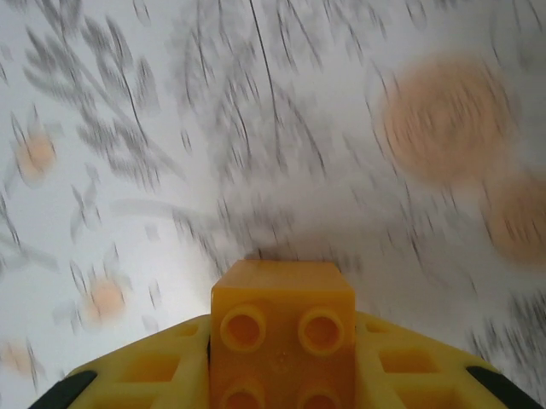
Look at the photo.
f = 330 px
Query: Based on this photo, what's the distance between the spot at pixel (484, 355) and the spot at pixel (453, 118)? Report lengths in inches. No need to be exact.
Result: 3 inches.
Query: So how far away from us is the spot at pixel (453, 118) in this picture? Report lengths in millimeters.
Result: 104 millimeters.
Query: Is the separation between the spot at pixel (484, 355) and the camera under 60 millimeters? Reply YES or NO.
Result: NO.
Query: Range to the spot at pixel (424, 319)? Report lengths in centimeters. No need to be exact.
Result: 11 centimeters.
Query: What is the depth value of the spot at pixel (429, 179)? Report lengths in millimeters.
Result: 106 millimeters.
